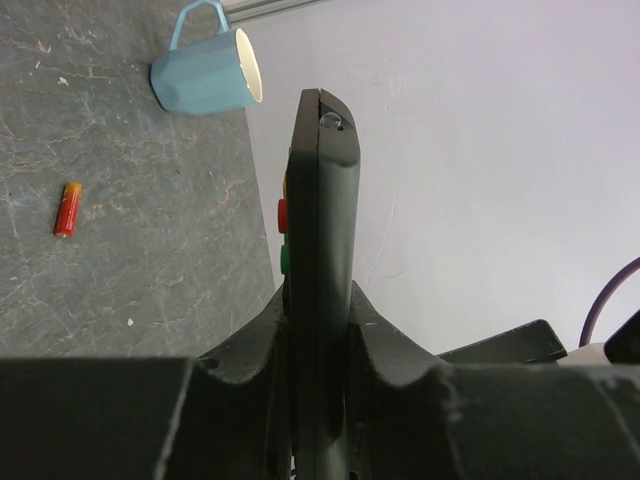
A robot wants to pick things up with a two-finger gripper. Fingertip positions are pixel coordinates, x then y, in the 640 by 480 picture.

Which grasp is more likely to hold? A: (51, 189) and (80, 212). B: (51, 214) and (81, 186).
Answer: A

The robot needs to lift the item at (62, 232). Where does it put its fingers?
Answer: [[46, 198], [81, 220]]

